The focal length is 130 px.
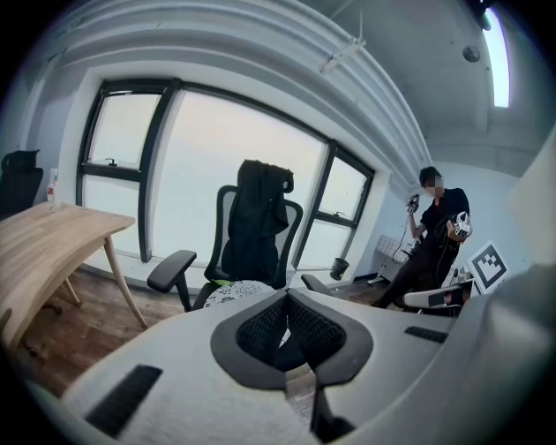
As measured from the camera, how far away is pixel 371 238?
65.57 inches

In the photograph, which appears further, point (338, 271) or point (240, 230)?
point (338, 271)

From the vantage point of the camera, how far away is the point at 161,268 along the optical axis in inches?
12.41

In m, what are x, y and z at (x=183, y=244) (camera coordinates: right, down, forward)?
(-0.931, 0.211, 1.152)

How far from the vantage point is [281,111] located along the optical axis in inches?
41.68

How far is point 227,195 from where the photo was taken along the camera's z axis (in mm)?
721

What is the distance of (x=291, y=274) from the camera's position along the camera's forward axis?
49.33 inches

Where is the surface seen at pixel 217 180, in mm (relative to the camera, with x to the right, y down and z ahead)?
(-543, -377, 1119)

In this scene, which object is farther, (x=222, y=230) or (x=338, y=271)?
(x=338, y=271)

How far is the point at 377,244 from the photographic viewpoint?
1.80m

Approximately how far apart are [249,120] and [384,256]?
111.56 inches

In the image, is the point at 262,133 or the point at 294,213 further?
the point at 262,133

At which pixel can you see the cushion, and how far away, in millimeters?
[231, 291], 618 millimeters

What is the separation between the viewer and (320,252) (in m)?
1.78

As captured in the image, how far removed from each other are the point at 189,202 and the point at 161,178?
335 millimetres

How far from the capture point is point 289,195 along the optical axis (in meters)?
1.39

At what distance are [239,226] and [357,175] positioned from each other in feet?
5.75

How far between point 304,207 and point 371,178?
1213mm
